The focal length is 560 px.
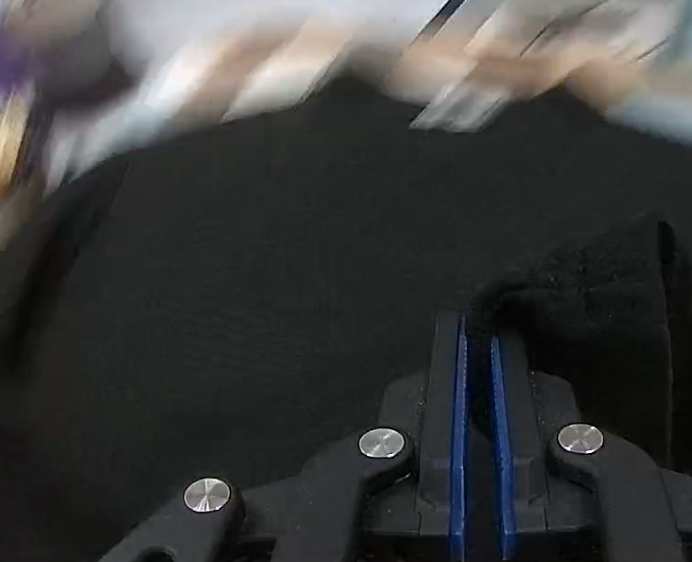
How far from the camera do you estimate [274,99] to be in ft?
1.492

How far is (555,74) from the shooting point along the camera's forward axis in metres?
0.400

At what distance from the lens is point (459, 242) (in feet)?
1.001

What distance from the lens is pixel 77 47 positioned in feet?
4.768

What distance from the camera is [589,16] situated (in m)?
1.308

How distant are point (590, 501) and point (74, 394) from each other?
1.021 feet

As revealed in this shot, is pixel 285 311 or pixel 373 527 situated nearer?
pixel 373 527

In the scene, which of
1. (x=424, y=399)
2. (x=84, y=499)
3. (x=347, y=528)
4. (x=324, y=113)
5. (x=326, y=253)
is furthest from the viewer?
(x=324, y=113)

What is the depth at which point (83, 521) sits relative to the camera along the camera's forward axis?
0.253 m

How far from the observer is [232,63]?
52.1 cm

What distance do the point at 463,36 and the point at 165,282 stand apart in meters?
0.336

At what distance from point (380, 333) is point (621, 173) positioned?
176 mm

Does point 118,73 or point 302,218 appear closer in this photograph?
point 302,218

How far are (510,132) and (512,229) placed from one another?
9.2cm

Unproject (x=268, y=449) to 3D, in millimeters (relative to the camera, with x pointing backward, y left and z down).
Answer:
(-265, 40, 82)

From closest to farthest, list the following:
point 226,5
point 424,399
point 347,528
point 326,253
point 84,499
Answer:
point 347,528 < point 424,399 < point 84,499 < point 326,253 < point 226,5

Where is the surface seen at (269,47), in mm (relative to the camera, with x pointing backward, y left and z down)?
(-529, 84, -230)

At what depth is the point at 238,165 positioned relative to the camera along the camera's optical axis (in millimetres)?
395

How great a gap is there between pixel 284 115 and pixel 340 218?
13.0cm

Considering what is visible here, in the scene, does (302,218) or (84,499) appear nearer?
(84,499)

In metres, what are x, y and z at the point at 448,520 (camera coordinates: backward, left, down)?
(-0.068, -0.012, 0.032)

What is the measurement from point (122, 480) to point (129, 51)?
1.726m

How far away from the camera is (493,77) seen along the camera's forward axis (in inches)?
16.26
